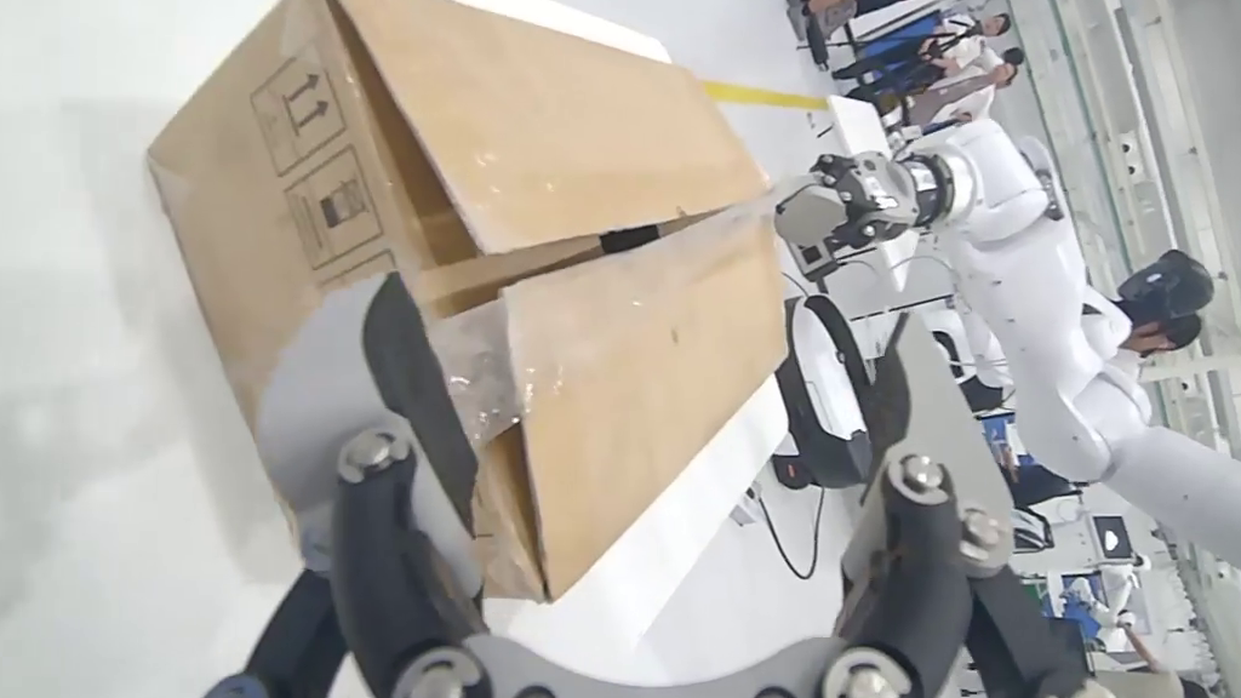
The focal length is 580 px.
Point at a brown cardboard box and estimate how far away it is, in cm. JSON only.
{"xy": [445, 146], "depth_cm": 19.1}
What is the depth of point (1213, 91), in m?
4.330
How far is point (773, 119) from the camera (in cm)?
346.2
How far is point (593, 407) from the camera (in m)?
0.232
